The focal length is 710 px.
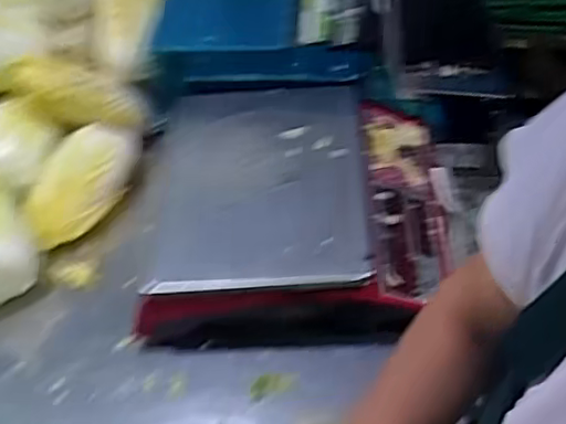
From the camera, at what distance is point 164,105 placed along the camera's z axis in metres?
0.960

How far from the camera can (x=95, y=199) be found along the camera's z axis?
87.2cm

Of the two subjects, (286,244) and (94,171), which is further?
(94,171)

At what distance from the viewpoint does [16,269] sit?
80.4 cm

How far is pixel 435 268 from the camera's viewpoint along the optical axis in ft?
2.411

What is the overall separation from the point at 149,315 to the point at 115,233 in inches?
7.46

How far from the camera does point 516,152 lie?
403mm

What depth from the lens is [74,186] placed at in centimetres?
86.4

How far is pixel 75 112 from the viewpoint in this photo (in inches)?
35.43

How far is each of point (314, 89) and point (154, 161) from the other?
0.273 metres

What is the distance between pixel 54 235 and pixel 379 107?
0.416m

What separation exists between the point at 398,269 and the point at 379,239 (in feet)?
0.137

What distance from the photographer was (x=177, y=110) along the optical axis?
86.5 cm

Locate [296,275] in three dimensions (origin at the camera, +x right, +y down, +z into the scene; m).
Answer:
(0.013, 0.060, 0.671)

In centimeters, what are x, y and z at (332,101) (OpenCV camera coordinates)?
(5.9, -13.4, 85.1)

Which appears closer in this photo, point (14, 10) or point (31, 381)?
point (31, 381)

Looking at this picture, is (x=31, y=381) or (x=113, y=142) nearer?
(x=31, y=381)

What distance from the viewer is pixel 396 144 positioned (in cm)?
85.0

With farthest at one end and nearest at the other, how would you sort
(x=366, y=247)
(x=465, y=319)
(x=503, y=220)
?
(x=366, y=247)
(x=465, y=319)
(x=503, y=220)

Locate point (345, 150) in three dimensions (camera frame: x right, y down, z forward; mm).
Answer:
(69, -68, 778)

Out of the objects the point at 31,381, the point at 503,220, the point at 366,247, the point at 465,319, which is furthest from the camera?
the point at 31,381

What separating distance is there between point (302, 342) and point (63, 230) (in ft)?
1.042

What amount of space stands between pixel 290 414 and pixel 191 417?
0.098 meters
